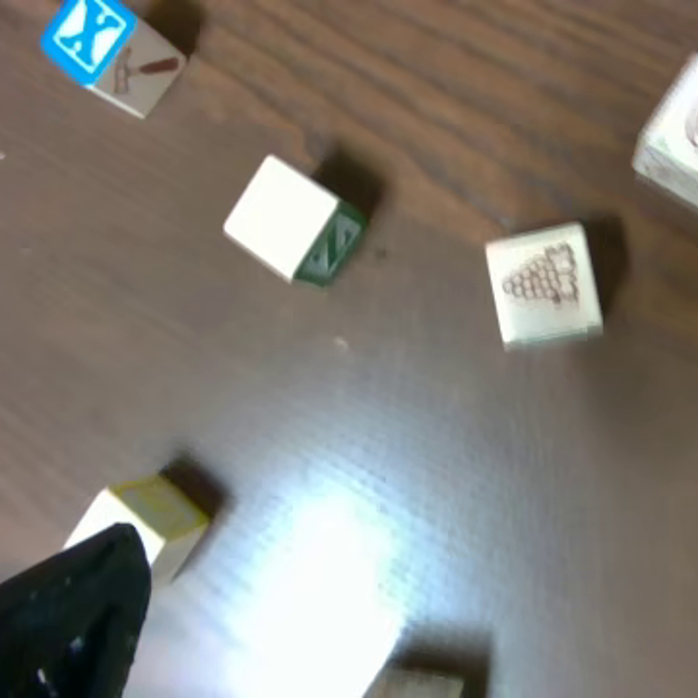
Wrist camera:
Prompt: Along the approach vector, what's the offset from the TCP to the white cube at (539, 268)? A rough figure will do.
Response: The white cube at (539, 268): 4 inches.

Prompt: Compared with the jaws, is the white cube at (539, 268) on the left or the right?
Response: Easy: right.

